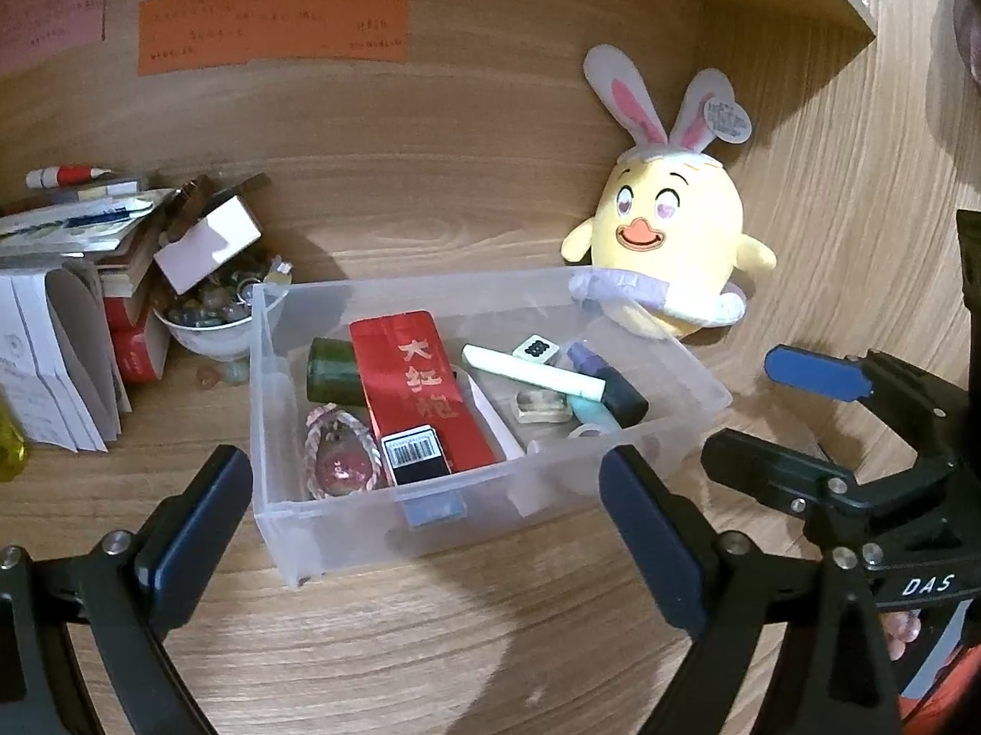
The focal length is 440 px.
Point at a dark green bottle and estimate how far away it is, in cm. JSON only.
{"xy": [330, 370], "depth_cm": 26.3}
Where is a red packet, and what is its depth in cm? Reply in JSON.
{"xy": [420, 395], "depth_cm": 25.3}
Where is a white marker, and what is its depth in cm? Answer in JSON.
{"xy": [535, 373], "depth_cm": 30.2}
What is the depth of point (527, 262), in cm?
45.2
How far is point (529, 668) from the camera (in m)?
0.158
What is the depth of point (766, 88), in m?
0.281
